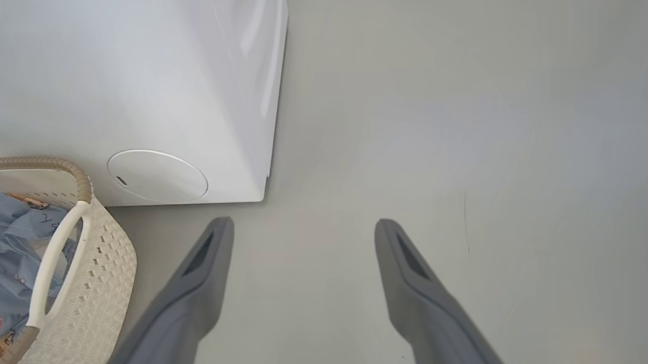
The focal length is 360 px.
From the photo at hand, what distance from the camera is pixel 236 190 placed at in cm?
40.4

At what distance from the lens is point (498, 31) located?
585 mm

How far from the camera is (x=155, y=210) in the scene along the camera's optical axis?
0.452 metres

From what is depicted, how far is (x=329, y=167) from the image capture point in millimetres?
467

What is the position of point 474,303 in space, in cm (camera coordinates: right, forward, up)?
(14.6, 36.5, -11.8)

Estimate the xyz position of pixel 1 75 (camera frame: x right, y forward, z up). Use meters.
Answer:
(-0.257, 0.256, 0.085)

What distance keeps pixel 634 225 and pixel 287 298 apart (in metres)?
0.372

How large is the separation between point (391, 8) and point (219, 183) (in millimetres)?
471

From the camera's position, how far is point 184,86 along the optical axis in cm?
27.1

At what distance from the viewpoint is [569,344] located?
1.114 feet

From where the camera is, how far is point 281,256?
405 millimetres

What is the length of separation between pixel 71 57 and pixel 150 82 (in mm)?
58

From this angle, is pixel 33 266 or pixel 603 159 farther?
pixel 603 159

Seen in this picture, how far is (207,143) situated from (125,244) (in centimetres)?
15.3

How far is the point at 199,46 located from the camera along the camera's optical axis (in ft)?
0.805

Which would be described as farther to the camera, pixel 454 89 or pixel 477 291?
pixel 454 89

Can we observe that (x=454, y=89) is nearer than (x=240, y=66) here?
No
